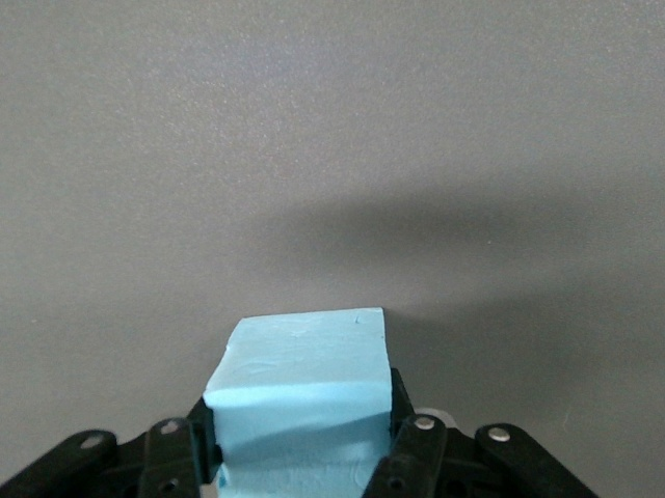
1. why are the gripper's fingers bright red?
they aren't, they're black
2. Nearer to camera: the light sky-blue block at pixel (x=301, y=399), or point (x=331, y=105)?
The light sky-blue block at pixel (x=301, y=399).
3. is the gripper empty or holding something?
It's holding a light blue block between its fingers.
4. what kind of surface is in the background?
plain, smooth grey surface
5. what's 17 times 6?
102
